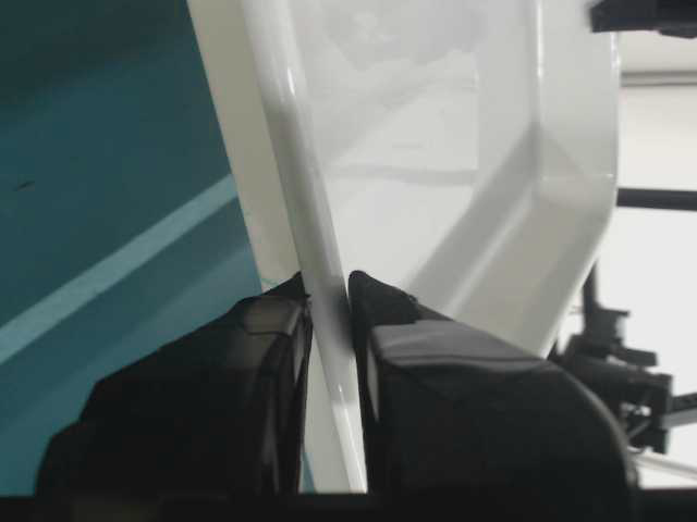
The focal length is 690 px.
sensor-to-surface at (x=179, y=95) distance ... 30.9 centimeters
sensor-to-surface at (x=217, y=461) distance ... 7.5 centimeters
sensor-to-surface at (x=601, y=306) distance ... 91.9 centimeters
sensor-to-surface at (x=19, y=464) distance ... 26.4 centimeters
